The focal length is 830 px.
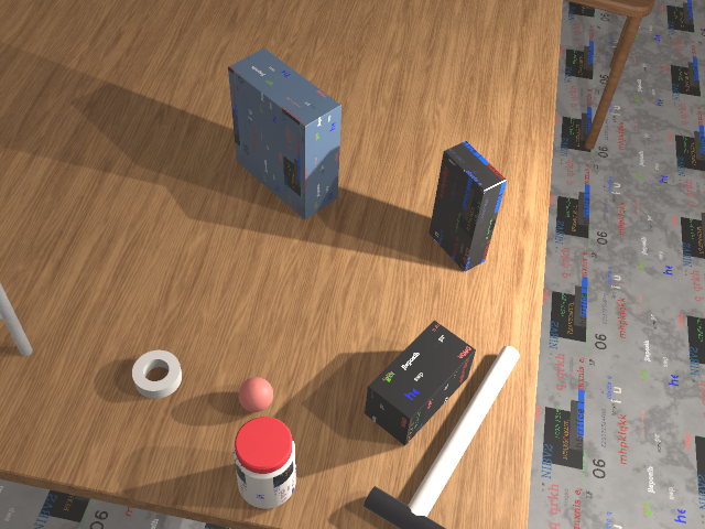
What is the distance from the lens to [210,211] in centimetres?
123.5

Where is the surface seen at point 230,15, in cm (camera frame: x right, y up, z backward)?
(-22.4, 45.7, -153.0)

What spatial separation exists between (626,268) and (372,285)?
1.117 metres

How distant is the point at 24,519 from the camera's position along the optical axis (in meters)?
1.616

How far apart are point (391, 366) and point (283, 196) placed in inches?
14.22

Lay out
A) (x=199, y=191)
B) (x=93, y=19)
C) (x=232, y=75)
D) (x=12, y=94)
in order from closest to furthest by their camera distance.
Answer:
(x=232, y=75), (x=199, y=191), (x=12, y=94), (x=93, y=19)

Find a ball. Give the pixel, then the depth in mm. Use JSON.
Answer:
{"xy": [256, 395], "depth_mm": 1004}

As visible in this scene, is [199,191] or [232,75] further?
[199,191]

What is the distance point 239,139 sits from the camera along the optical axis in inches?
49.20

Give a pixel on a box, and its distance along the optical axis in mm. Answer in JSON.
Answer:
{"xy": [419, 381], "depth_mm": 991}

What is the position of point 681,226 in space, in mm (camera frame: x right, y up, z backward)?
(855, 99, -2163)

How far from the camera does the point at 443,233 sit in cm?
118.7

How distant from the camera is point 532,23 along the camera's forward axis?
5.104 ft

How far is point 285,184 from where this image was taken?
121.6cm

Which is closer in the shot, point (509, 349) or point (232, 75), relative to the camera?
point (509, 349)

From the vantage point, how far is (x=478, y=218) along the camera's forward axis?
109.4 cm

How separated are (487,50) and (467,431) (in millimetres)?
777

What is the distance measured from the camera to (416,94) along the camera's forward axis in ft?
4.651

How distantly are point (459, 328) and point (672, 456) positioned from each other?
2.907 ft
